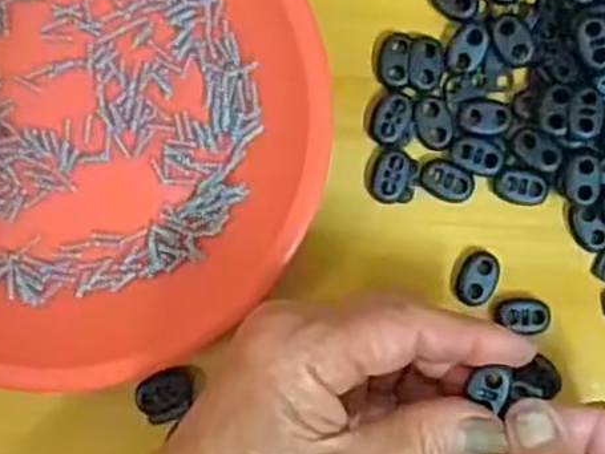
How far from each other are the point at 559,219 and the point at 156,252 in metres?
0.161

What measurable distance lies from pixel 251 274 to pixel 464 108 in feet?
0.351

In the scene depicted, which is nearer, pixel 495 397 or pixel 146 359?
pixel 495 397

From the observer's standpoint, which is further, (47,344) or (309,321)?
(47,344)

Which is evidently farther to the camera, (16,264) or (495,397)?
(16,264)

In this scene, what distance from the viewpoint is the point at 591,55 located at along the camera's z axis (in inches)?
12.70

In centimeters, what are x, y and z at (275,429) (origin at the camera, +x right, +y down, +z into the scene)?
(-0.8, 6.1, 25.5)

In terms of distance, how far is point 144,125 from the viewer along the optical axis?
0.333m

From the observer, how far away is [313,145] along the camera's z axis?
0.313 meters

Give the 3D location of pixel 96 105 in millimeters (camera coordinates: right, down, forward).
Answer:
(-79, -46, 332)

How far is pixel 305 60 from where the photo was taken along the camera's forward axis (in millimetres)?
313

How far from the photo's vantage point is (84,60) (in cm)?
33.2

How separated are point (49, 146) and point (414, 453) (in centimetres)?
17.9

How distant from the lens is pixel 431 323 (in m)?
0.269

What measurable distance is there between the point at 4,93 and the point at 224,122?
0.274ft

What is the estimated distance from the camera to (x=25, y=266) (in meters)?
0.332

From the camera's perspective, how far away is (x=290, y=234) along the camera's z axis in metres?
0.315

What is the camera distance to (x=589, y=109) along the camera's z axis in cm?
32.3

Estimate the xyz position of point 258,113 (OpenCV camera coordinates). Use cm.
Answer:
(-1.7, -4.4, 33.0)

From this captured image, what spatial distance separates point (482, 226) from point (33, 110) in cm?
17.9
